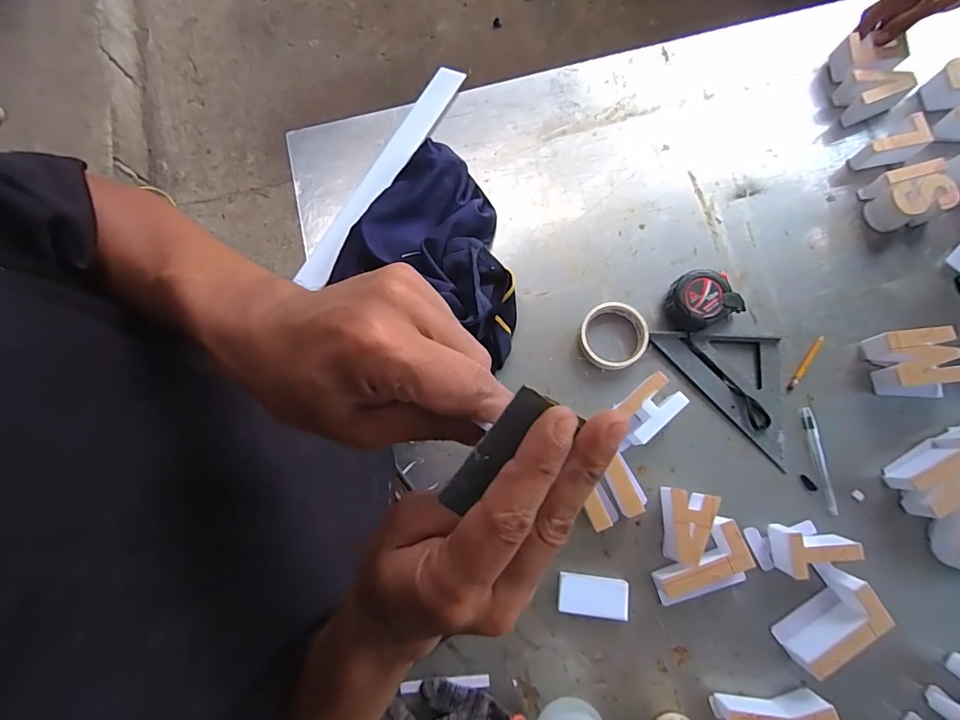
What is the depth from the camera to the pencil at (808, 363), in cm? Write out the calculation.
Opposite edges: (823, 336), (788, 391)
True size parallel to the image plane ≈ 9.0 cm
Apparent size = sqrt((823 - 788)^2 + (391 - 336)^2) = 65 px
Focal length ≈ 460 px
Depth = focal length * true size / apparent size = 460 * 9.0 / 65 = 63.7 cm
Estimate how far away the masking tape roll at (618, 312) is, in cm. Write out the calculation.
Opposite edges: (578, 336), (649, 336)
True size parallel to the image plane ≈ 9.7 cm
Apparent size = 649 - 578 = 71 px
Depth = focal length * true size / apparent size = 460 * 9.7 / 71 = 62.8 cm
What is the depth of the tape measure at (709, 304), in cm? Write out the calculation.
Opposite edges: (664, 315), (730, 285)
True size parallel to the image plane ≈ 10.1 cm
Apparent size = sqrt((730 - 664)^2 + (315 - 285)^2) = 72 px
Depth = focal length * true size / apparent size = 460 * 10.1 / 72 = 64.5 cm
